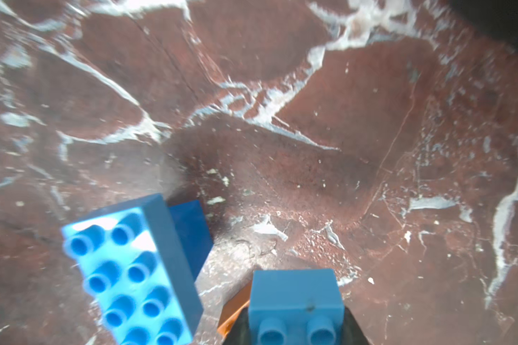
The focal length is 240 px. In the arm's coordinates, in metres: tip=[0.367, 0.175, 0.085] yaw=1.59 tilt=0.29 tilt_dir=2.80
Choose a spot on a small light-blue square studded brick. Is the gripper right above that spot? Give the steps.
Small light-blue square studded brick: at (296, 341)
Spot straight below the gripper: (295, 319)
Offset right in the picture ≈ -0.001 m
Offset up in the picture ≈ 0.003 m
Picture right, in the arm's axes = (cos(yaw), sin(yaw)) = (cos(1.59), sin(1.59)) = (-0.019, 1.000)
Picture up, in the arm's axes = (-sin(yaw), cos(yaw)) = (-1.000, -0.019)
Move = offset right × picture right + offset up × picture up = -0.001 × (-0.019, 1.000) + 0.003 × (-1.000, -0.019) = (-0.003, -0.001) m
New position = tip + move = (0.367, 0.175) + (-0.003, -0.001) = (0.364, 0.174) m
Distance to move = √((-0.003)² + (-0.001)²) = 0.003 m
Lined up (within 0.02 m)? 0.003 < 0.02, so yes
